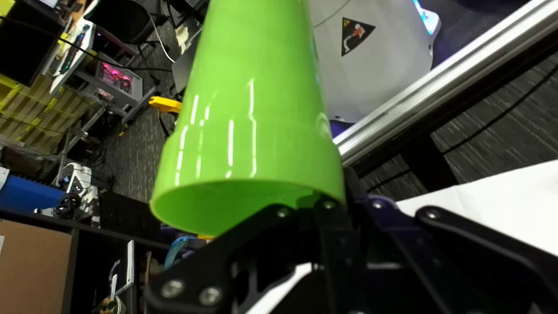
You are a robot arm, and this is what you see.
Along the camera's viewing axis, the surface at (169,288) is 3 inches out.
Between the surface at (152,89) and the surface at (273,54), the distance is 131 inches.
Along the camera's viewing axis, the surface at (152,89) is 125 inches out.
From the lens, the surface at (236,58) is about 6 inches away.
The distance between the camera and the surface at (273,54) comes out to 6 inches.
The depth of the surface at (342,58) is 12 inches.
